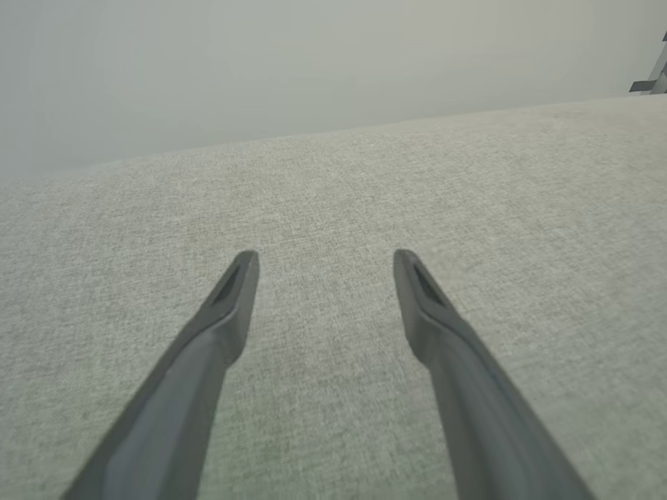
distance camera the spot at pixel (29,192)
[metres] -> 0.212m
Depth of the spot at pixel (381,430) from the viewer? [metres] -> 0.101m
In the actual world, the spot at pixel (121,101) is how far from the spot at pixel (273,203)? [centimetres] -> 40.1cm
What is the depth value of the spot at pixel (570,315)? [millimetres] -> 131mm
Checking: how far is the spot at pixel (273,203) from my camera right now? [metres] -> 0.188m
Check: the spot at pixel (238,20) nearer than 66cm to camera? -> yep
